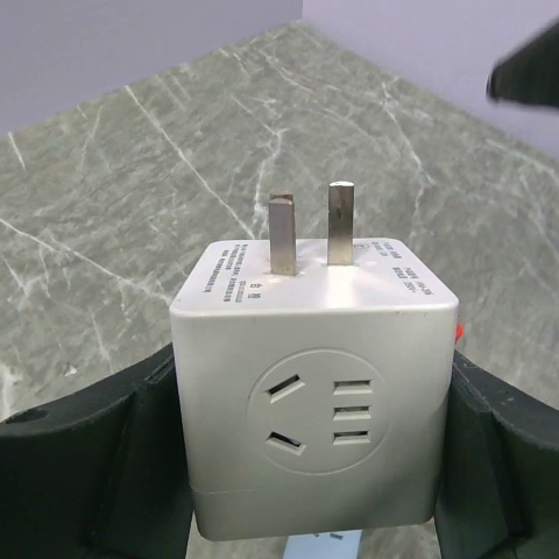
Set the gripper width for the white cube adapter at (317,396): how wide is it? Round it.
Looks like 6 cm.
